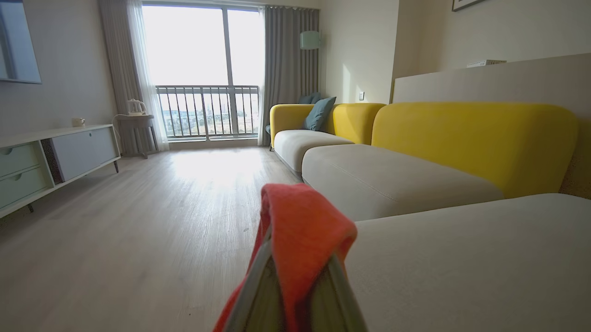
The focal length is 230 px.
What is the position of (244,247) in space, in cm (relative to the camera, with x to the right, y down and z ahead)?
(-23.8, 39.9, 109.2)

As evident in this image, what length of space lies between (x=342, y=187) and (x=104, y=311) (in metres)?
1.03

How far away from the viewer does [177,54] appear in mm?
3367

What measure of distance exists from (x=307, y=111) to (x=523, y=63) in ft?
6.66

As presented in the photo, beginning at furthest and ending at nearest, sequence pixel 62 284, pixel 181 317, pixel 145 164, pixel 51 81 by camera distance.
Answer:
pixel 145 164
pixel 51 81
pixel 62 284
pixel 181 317

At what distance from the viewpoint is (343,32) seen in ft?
9.22

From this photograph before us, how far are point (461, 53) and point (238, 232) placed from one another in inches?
78.88

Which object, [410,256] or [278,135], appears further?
[278,135]

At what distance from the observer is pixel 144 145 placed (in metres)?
2.94

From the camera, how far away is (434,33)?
6.146ft

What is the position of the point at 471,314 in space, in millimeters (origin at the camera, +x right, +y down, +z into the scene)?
(258, 219, 322)

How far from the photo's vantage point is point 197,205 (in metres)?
1.54

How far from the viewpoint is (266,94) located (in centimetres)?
352.3

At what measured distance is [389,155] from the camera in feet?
4.15

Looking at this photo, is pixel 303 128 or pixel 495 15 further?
pixel 303 128

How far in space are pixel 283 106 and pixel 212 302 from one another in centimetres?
236.6

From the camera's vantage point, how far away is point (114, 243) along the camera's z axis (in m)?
1.12

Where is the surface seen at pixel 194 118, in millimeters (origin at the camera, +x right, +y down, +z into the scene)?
(-1581, -731, 3596)

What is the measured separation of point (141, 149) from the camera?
2.89 meters

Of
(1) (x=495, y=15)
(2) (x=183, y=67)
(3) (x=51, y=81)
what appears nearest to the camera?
(1) (x=495, y=15)

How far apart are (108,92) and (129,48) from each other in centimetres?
66.5

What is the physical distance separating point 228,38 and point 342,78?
1.93 metres

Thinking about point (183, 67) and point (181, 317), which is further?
point (183, 67)
